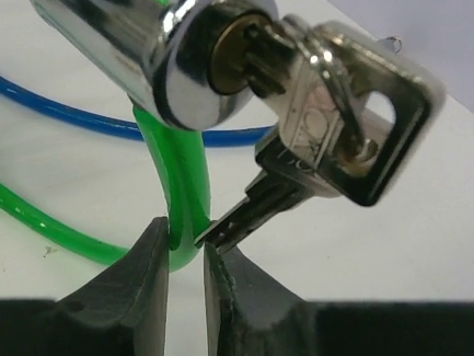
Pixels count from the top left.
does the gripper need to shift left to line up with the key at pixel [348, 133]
No

